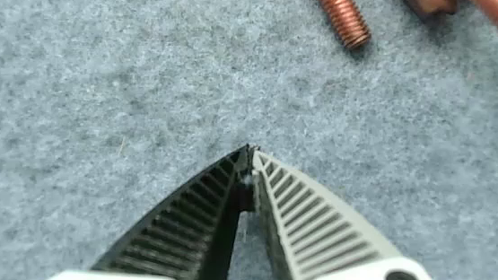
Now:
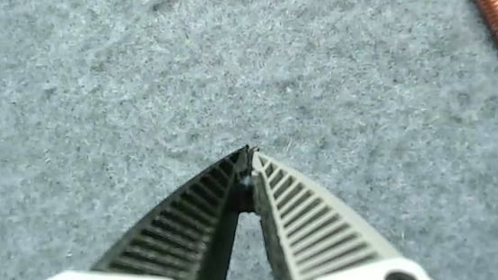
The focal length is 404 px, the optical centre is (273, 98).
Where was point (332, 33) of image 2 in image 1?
[166, 19]
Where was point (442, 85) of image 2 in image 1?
[281, 71]
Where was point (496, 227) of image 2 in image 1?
hidden
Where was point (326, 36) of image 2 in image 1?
[159, 22]
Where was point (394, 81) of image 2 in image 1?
[233, 68]
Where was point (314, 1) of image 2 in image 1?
out of view
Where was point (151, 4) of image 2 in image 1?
out of view
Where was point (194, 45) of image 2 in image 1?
[9, 35]
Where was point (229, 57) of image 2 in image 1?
[50, 48]
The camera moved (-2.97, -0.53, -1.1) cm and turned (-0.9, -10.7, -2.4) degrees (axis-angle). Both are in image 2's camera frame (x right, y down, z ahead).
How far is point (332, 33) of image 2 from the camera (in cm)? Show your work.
Same point in image 1: (166, 19)
Lens distortion: small
With the camera's turn undone = (166, 19) rotated by (0.9, 10.7, 2.4) degrees = (247, 12)
Disparity in x = 247 - 332 = -85 px
Pixels from centre = 247 - 273 = -26 px
Depth = (focal length * move right - pixels from centre * move ahead) / disparity = (404 * (-2.97) - (-26) * (-1.1)) / (-85) = (-1199.88 - 28.6) / (-85) = -1228.48 / (-85) = 14.5 cm
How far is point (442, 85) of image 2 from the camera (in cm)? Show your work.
Same point in image 1: (281, 71)
Lens distortion: small
With the camera's turn undone = (281, 71) rotated by (0.9, 10.7, 2.4) degrees = (359, 66)
Disparity in x = 359 - 442 = -83 px
Pixels from centre = 359 - 273 = 86 px
Depth = (focal length * move right - pixels from centre * move ahead) / disparity = (404 * (-2.97) - 86 * (-1.1)) / (-83) = (-1199.88 - (-94.6)) / (-83) = -1105.28 / (-83) = 13.3 cm
